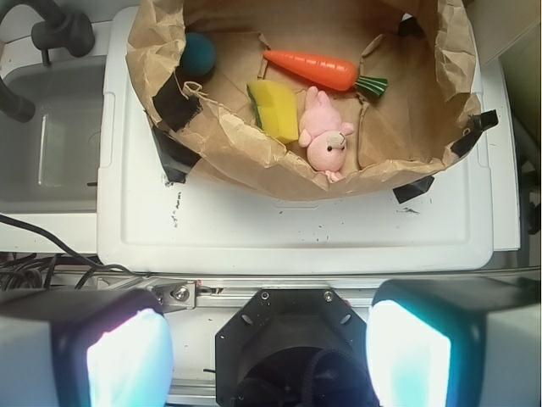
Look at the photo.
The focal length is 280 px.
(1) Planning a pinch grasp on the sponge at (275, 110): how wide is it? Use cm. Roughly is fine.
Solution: That'd be about 4 cm.
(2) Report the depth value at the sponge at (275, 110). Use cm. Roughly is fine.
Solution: I'd estimate 25 cm.
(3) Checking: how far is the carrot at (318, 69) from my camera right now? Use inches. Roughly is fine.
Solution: Its depth is about 11 in.
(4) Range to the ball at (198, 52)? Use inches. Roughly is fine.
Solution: About 10 in from the camera.
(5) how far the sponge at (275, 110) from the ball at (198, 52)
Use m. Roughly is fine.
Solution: Best guess: 0.09 m.
